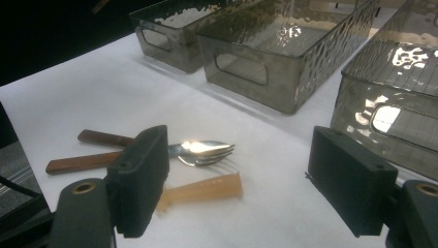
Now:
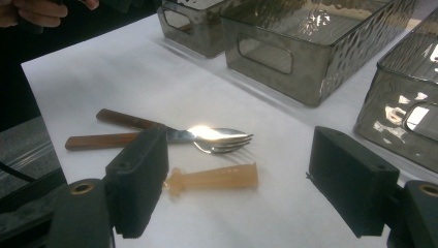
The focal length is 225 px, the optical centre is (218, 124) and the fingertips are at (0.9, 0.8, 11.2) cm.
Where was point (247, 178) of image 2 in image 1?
[231, 187]
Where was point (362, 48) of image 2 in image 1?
[329, 57]
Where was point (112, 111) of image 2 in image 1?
[94, 131]
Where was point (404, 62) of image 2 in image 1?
[367, 68]
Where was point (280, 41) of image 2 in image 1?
[254, 55]
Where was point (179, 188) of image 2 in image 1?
[166, 203]
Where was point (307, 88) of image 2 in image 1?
[283, 97]
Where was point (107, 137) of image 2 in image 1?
[90, 158]
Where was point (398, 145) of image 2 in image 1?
[368, 144]
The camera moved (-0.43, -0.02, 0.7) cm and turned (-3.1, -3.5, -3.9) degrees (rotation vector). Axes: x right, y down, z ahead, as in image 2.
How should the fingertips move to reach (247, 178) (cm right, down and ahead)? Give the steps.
Same point in image 1: (231, 187)
Lens distortion: small
Corrected for the turn = (231, 187) rotated by (3.1, 3.5, 3.9) degrees = (241, 176)
Disparity in x = 241 - 247 = -6 px, too small to triangulate
Estimated depth: about 19.4 cm
Right of the camera = (x - centre x) * depth / focal length = (247 - 218) * 19.4 / 225 = 2.5 cm
Down from the camera = (y - centre y) * depth / focal length = (178 - 124) * 19.4 / 225 = 4.7 cm
From the fingertips = (right, down, depth) - fingertips = (2.5, 4.7, 19.4) - (0.9, 0.8, 11.2) = (1.6, 3.9, 8.2) cm
Is that point where the fingertips would close? no
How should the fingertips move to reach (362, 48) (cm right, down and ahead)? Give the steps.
Same point in image 1: (329, 57)
Lens distortion: small
Corrected for the turn = (329, 57) rotated by (3.1, 3.5, 3.9) degrees = (354, 50)
Disparity in x = 354 - 362 = -8 px, too small to triangulate
Estimated depth: about 25.9 cm
Right of the camera: about 16.8 cm
Down from the camera: about -9.0 cm
From the fingertips = (right, down, depth) - fingertips = (16.8, -9.0, 25.9) - (0.9, 0.8, 11.2) = (15.9, -9.8, 14.7) cm
Is that point where the fingertips would close? no
